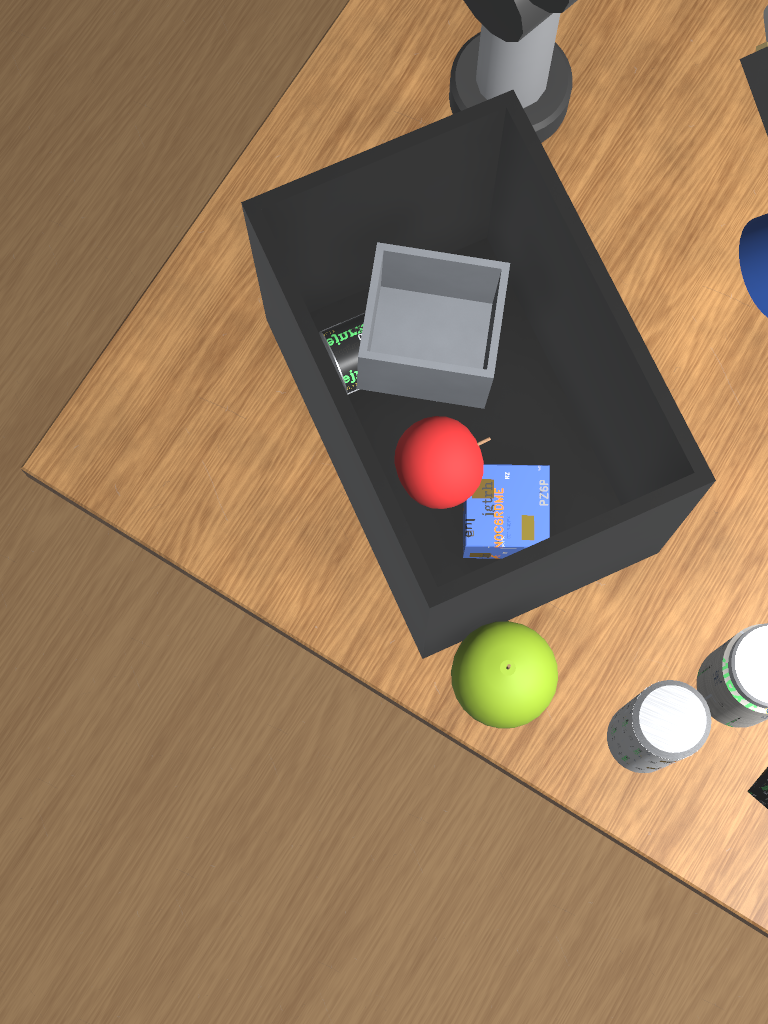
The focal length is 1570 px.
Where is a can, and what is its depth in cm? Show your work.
Position in the image: (659, 727)
Edge pixels: (641, 692), (675, 761)
Span in pixels = sqrt((675 - 641)^2 + (761 - 692)^2) = 77 px
True span ≈ 5.0 cm
Depth = focal length * true span / span in pixels = 1570 * 5.0 / 77 = 101.9 cm
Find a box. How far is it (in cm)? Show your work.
Position in the image: (507, 511)
Edge pixels: (463, 511), (549, 511)
Span in pixels = 549 - 463 = 86 px
True span ≈ 6.4 cm
Depth = focal length * true span / span in pixels = 1570 * 6.4 / 86 = 116.8 cm
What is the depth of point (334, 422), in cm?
106.4
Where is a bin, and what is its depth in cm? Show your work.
Position in the image: (432, 325)
Edge pixels: (420, 398), (443, 253)
Span in pixels = sqrt((443 - 420)^2 + (398 - 253)^2) = 147 px
True span ≈ 11.0 cm
Depth = focal length * true span / span in pixels = 1570 * 11.0 / 147 = 117.5 cm
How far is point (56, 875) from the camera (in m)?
2.032
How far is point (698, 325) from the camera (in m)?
1.252
